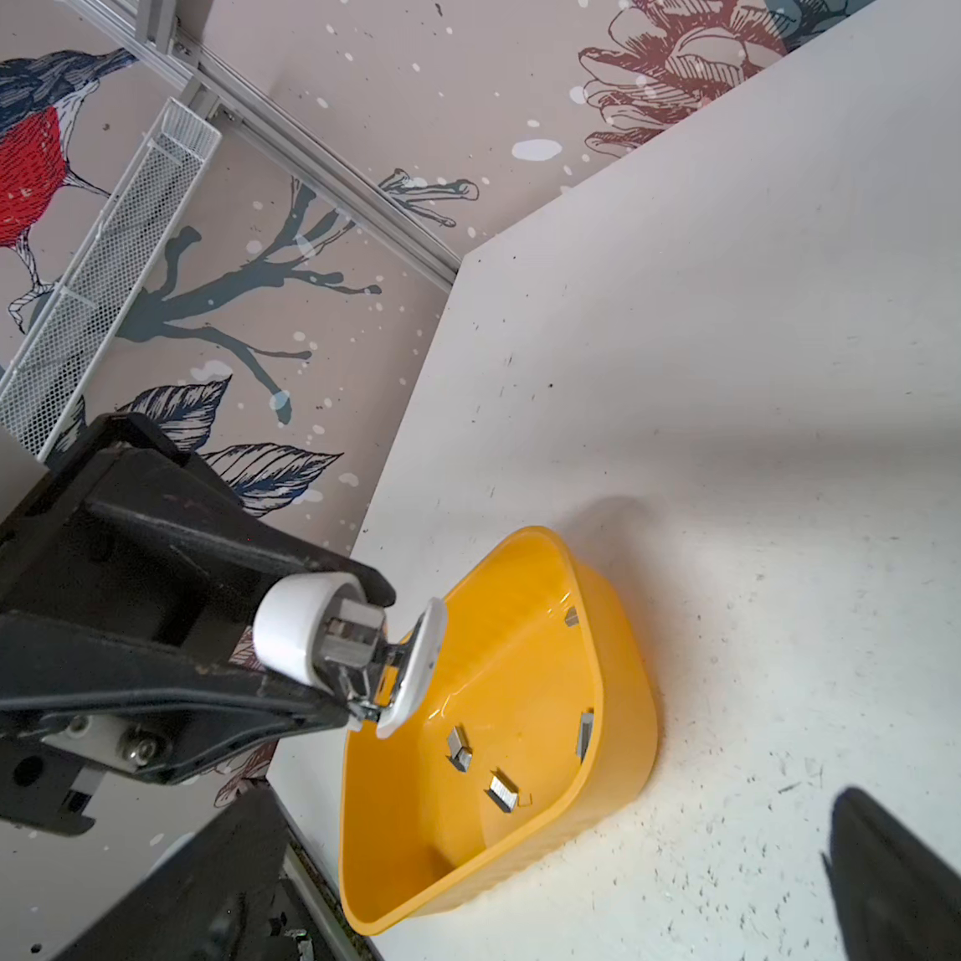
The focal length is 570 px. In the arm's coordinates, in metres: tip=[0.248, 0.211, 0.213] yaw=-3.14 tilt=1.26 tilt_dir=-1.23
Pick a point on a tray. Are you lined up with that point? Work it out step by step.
Tray: pixel (625, 696)
Where the gripper would land if lowered vertically: (938, 885)
Gap right in the image ≈ -0.102 m
Gap up in the image ≈ 0.080 m
Image right, in the arm's axes = (cos(yaw), sin(yaw)) = (cos(-3.14), sin(-3.14)) = (-1.000, -0.002)
Image up, in the arm's axes = (-sin(yaw), cos(yaw)) = (0.002, -1.000)
Move = gap right * image right + gap up * image up = -0.102 * (-1.000, -0.002) + 0.080 * (0.002, -1.000) = (0.102, -0.080) m
Goal = tip + move = (0.248, 0.211) + (0.102, -0.080) = (0.350, 0.131) m
Distance to move = sqrt(0.102^2 + (-0.080)^2) = 0.130 m
Lined up (within 0.02 m)? 0.130 >= 0.02, so no
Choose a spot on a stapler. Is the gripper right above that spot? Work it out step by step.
Stapler: pixel (310, 639)
Where the gripper would land if lowered vertically: (938, 885)
Gap right in the image ≈ -0.045 m
Gap up in the image ≈ 0.035 m
Image right, in the arm's axes = (cos(yaw), sin(yaw)) = (cos(-3.14), sin(-3.14)) = (-1.000, -0.002)
Image up, in the arm's axes = (-sin(yaw), cos(yaw)) = (0.002, -1.000)
Move = gap right * image right + gap up * image up = -0.045 * (-1.000, -0.002) + 0.035 * (0.002, -1.000) = (0.045, -0.035) m
Goal = tip + move = (0.248, 0.211) + (0.045, -0.035) = (0.293, 0.176) m
Distance to move = sqrt(0.045^2 + (-0.035)^2) = 0.057 m
Lined up (within 0.02 m)? 0.057 >= 0.02, so no
